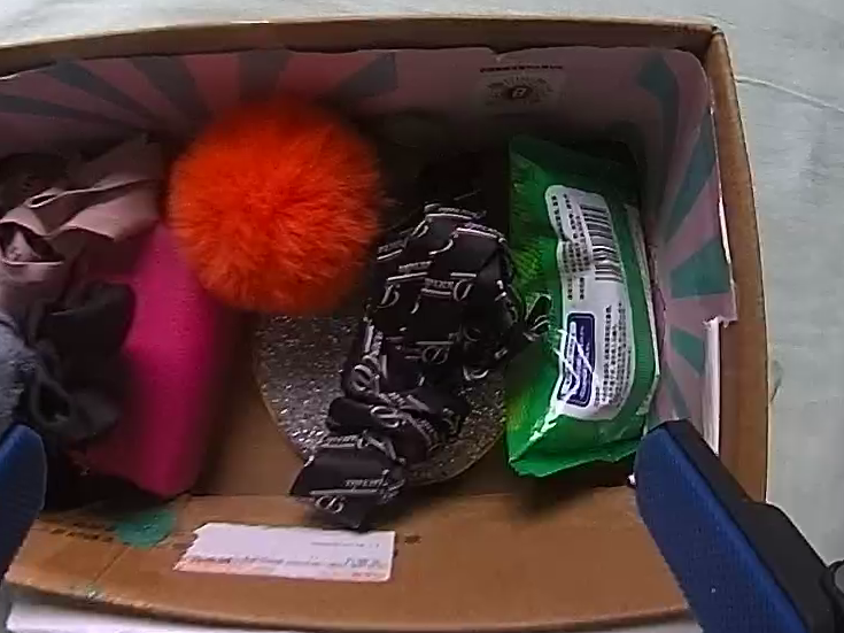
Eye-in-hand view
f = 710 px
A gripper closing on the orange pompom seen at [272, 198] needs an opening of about 2.6 inches.
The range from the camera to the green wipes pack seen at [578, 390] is 7.7 inches.
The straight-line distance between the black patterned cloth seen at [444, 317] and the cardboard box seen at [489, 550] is 2.8 inches.
